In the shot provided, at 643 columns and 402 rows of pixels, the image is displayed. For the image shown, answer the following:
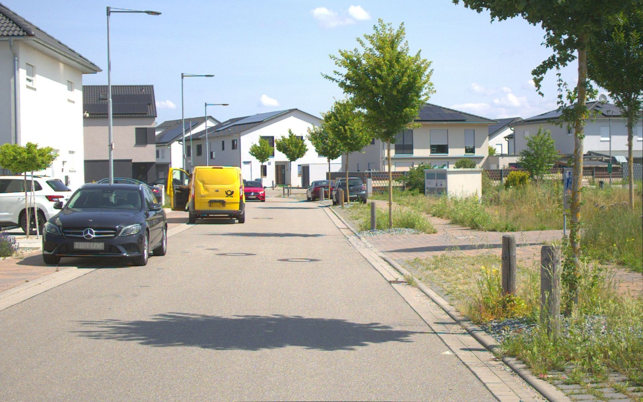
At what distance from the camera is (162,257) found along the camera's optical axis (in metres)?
22.3

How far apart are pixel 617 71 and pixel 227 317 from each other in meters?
13.6

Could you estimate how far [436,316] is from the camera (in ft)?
42.9

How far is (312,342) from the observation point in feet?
35.8

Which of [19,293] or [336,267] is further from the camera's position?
[336,267]

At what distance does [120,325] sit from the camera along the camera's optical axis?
1202 centimetres

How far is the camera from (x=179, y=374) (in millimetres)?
9038

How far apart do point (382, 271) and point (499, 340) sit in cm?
859

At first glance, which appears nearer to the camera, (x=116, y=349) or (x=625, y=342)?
(x=625, y=342)

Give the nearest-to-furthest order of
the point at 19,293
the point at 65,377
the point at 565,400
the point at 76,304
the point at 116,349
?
the point at 565,400 < the point at 65,377 < the point at 116,349 < the point at 76,304 < the point at 19,293

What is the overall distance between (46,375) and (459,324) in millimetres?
4946

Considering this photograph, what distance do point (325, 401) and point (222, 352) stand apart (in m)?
2.43

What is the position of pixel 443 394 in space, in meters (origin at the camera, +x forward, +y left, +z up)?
(8.19, -0.89, -1.40)

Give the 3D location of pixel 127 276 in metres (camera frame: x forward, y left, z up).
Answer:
(18.18, 3.04, -1.25)

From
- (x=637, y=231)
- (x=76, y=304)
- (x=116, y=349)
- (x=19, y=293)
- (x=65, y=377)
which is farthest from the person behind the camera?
(x=637, y=231)

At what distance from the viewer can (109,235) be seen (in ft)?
65.5

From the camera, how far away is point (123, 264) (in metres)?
20.4

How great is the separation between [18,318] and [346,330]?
3.67 m

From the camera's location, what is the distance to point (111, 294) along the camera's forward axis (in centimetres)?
1524

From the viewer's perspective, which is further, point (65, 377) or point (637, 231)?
point (637, 231)

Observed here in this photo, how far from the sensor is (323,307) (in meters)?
13.9

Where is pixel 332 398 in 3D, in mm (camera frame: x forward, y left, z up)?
(8110, -94, -1411)

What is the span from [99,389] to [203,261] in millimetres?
13101
